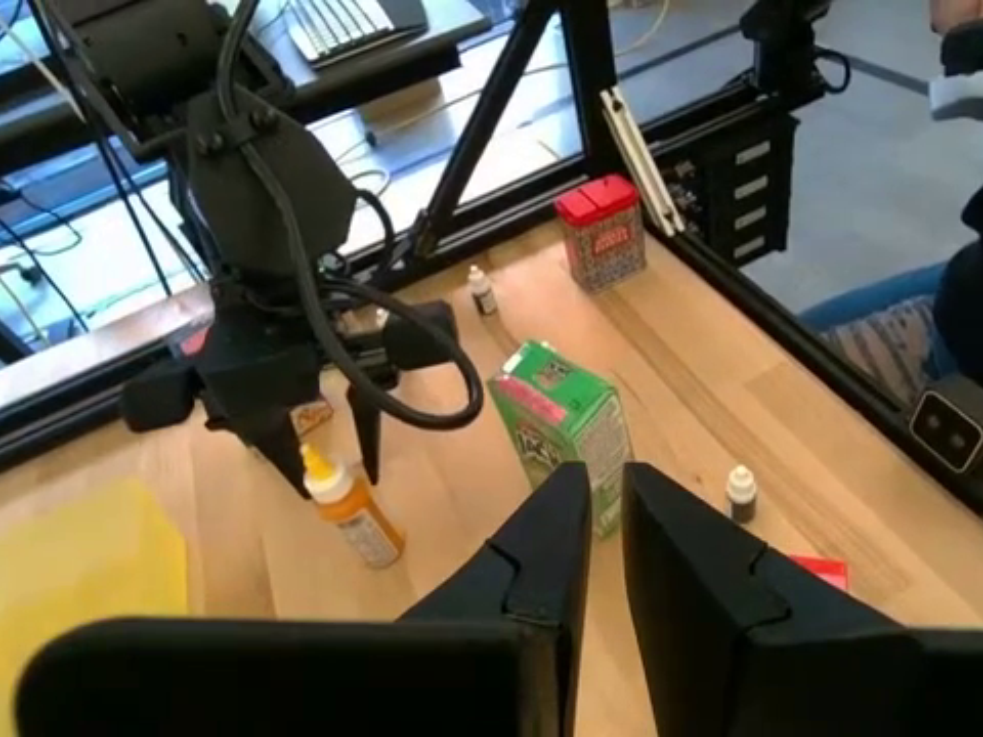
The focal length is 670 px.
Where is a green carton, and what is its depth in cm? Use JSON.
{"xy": [558, 402], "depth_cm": 36.8}
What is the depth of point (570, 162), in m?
0.73
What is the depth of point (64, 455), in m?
0.61
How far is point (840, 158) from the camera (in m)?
2.02
